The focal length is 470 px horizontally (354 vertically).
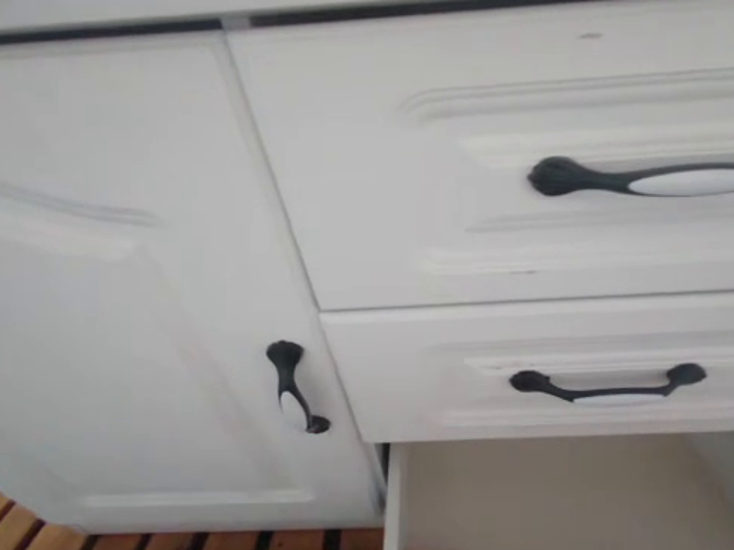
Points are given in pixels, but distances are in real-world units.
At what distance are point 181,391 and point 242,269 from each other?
0.597 feet

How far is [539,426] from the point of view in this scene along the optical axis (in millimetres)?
408

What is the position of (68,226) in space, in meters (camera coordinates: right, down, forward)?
(-0.164, -0.036, 0.280)

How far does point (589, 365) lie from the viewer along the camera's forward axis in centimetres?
33.0

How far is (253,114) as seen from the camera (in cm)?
22.3

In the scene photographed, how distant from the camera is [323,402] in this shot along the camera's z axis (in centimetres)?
39.1

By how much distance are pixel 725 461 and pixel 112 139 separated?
64.2 centimetres

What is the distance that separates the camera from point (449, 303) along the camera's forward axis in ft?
0.99

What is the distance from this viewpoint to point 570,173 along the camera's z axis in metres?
0.21

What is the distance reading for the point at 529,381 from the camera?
13.03 inches

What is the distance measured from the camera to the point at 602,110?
0.20 m

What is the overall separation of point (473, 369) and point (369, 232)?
17.0 cm

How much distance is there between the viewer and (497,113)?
0.685 feet

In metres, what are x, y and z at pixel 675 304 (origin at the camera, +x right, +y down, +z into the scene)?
(0.195, 0.025, 0.279)

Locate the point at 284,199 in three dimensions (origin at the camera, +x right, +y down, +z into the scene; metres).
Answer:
(-0.043, -0.053, 0.255)
